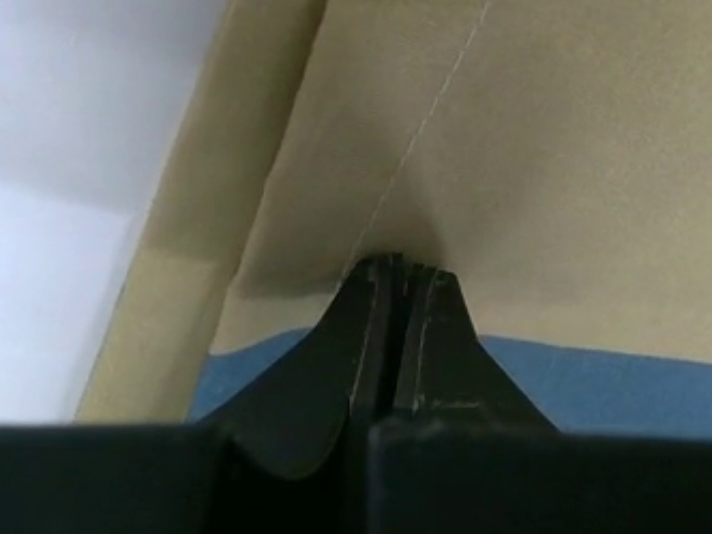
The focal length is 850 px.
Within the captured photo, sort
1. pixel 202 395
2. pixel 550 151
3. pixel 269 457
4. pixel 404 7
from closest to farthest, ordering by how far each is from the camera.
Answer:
1. pixel 269 457
2. pixel 404 7
3. pixel 550 151
4. pixel 202 395

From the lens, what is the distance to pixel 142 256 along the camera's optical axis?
136 millimetres

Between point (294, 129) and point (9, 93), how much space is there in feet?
0.12

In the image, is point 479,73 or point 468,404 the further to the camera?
point 479,73

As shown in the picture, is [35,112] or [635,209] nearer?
[35,112]

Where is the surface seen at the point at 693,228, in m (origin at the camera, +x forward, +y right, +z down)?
(0.151, 0.063, -0.007)

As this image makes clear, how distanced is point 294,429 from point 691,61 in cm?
8.4

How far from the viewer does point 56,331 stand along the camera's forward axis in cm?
15.2

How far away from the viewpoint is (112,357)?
0.500ft

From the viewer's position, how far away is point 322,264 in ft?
0.46

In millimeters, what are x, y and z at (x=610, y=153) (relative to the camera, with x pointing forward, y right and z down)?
(134, 42, -19)

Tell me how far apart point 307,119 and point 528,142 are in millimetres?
35

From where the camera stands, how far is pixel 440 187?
0.13 metres

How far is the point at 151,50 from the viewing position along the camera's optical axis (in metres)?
0.11

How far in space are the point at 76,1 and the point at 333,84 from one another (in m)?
0.03

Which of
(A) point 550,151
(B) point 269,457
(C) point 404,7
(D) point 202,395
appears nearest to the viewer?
(B) point 269,457

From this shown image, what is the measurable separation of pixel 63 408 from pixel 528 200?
0.319ft

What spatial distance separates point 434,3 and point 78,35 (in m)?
0.05

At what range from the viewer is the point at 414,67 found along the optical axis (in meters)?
0.12

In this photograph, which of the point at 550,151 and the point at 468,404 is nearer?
the point at 468,404

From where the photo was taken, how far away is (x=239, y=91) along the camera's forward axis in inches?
4.55

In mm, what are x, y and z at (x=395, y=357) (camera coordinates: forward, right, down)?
(107, 5, 11)

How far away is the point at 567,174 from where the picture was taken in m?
0.14
